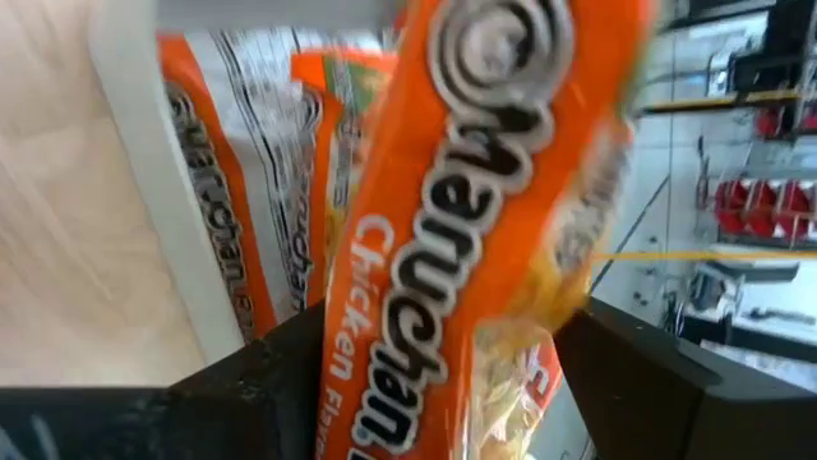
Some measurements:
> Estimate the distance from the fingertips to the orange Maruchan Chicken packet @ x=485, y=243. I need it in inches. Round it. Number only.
2
